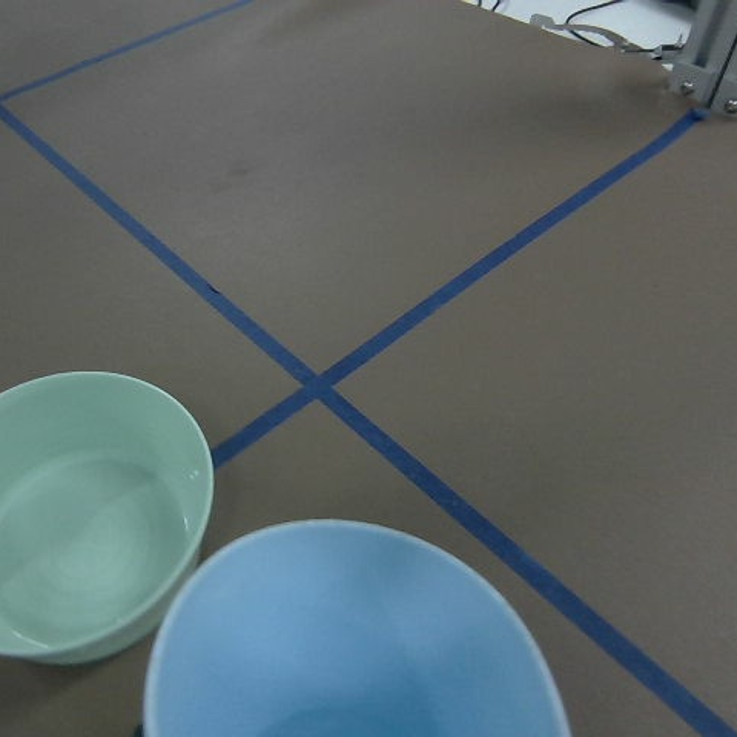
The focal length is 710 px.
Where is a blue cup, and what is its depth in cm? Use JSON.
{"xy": [353, 630], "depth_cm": 18.0}
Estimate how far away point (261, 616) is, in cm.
17.3
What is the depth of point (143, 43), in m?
0.629
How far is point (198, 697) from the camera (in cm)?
16.1
